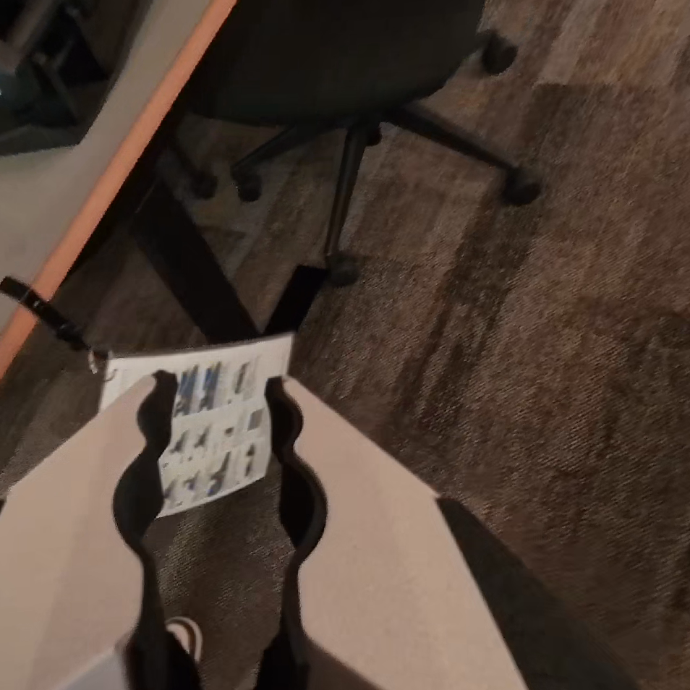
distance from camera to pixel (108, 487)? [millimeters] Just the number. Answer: 88
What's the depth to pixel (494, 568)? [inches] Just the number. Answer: 3.3
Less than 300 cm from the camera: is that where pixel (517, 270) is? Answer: yes
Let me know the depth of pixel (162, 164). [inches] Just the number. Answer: 67.3
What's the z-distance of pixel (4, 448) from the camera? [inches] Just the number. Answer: 52.0
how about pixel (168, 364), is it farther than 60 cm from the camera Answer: yes
